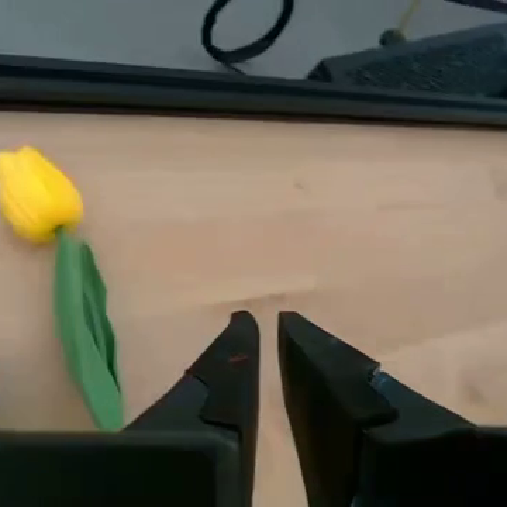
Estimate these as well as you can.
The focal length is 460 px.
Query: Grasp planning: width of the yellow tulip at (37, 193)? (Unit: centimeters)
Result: Approx. 3.3 cm.
